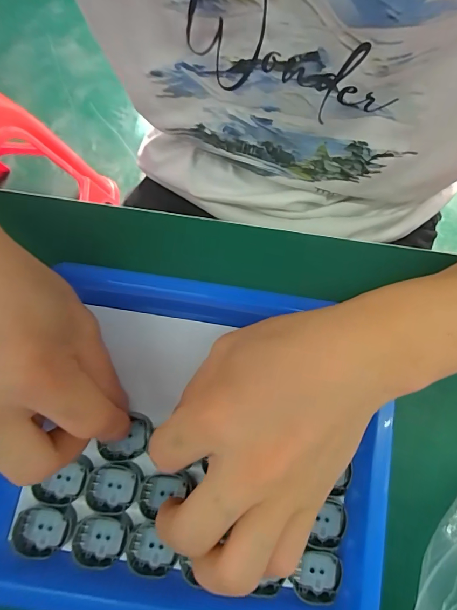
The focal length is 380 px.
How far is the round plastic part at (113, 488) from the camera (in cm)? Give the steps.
Edge pixels: (86, 487), (139, 487)
True span ≈ 3.0 cm
Span in the image = 139 − 86 = 53 px
Distance = focal length × true span ÷ span in the image = 380 × 3.0 ÷ 53 = 21.5 cm
